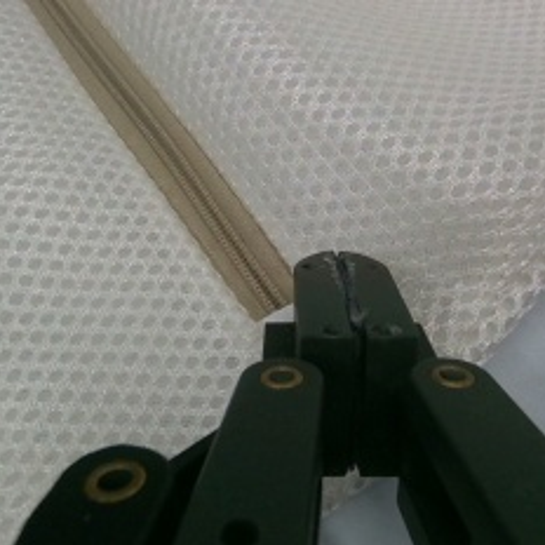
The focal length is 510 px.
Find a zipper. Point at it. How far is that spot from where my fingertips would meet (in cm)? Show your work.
Where the fingertips would meet: at (347, 311), depth ~ 11.2 cm
Zipper: at (163, 151), depth ~ 12.1 cm
Forward = object depth - fingertip depth = 12.1 - 11.2 = 0.9 cm
Right of the fingertips ~ -4.3 cm
Down from the fingertips ~ -3.7 cm
Total distance = sqrt(forward**2 + right**2 + down**2) = sqrt(0.9**2 + (-4.3)**2 + (-3.7)**2) = 5.7 cm
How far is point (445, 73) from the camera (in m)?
0.112
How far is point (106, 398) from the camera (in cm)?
9.3
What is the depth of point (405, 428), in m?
0.073
